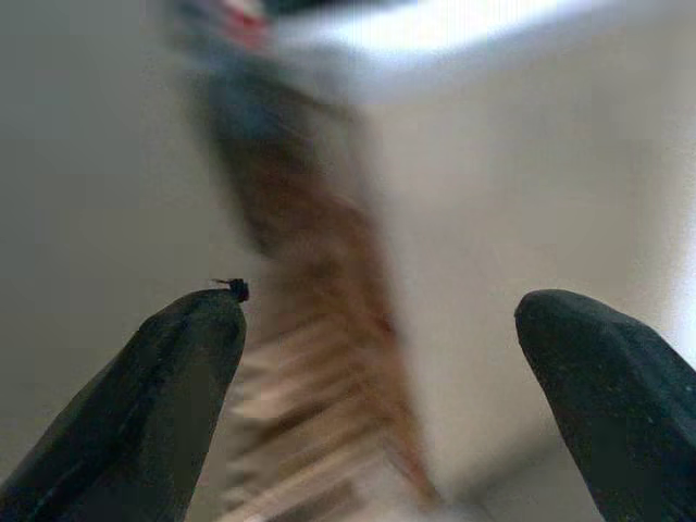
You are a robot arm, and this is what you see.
What distance separates the point at (601, 367) from the point at (493, 484)?
A: 926 mm
B: 561 mm
A

What distance separates the point at (631, 463) from the point at (321, 294)?
A: 1042 mm
B: 1677 mm
C: 647 mm
D: 402 mm
C

What distance separates the point at (630, 321) from the point at (212, 315)?
A: 41 mm
B: 75 mm
C: 22 mm
B

